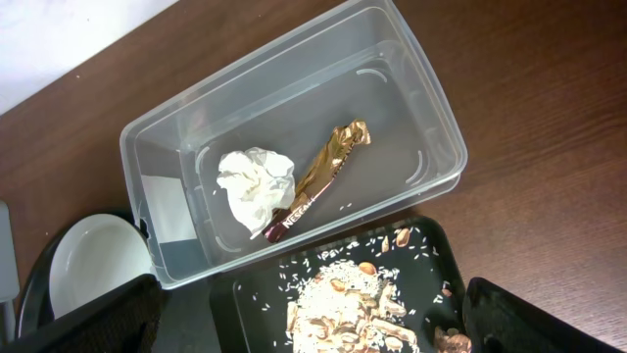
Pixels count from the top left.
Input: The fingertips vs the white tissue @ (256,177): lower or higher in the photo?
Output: lower
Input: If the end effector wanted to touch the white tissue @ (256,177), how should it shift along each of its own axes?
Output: 0.062m to the left, 0.078m down, 0.250m forward
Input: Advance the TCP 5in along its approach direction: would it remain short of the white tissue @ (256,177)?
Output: yes
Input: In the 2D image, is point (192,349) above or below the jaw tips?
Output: below
